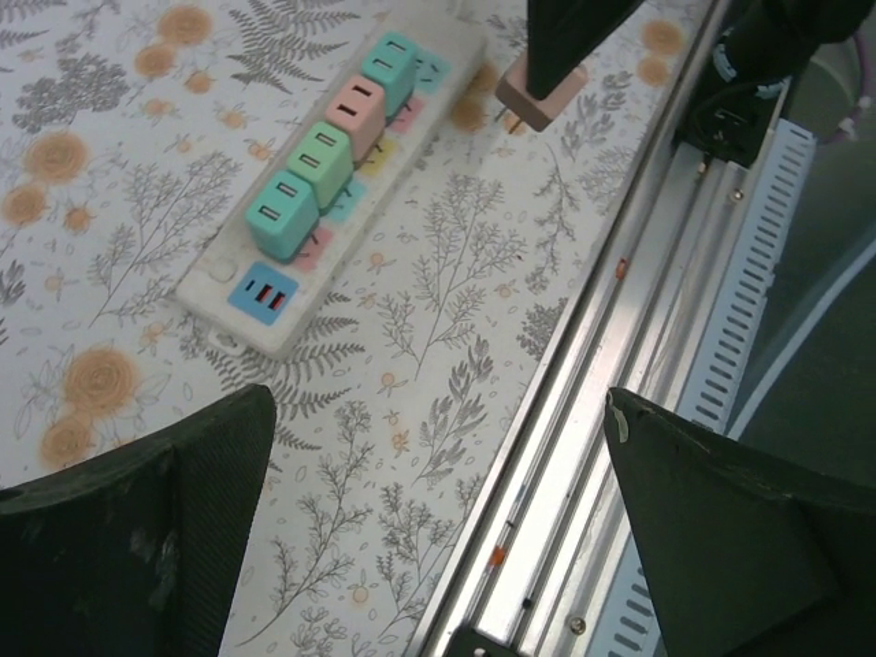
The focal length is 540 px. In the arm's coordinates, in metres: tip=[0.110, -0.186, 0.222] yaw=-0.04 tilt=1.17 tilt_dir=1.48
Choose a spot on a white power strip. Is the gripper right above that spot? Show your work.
White power strip: pixel (452, 44)
Spot straight below the gripper: (407, 453)
Error right in the picture ~ 0.029 m
Error up in the picture ~ 0.307 m
Picture right, in the arm's axes = (cos(yaw), sin(yaw)) = (cos(-0.04), sin(-0.04)) = (0.999, -0.040)
Picture up, in the arm's axes = (-sin(yaw), cos(yaw)) = (0.040, 0.999)
Move = error right * picture right + error up * picture up = 0.029 * (0.999, -0.040) + 0.307 * (0.040, 0.999) = (0.041, 0.306) m
Target = tip + move = (0.110, -0.186) + (0.041, 0.306) = (0.151, 0.120) m
Distance to move = sqrt(0.041**2 + 0.306**2) = 0.309 m
Lined up (within 0.02 m)? 0.309 >= 0.02, so no
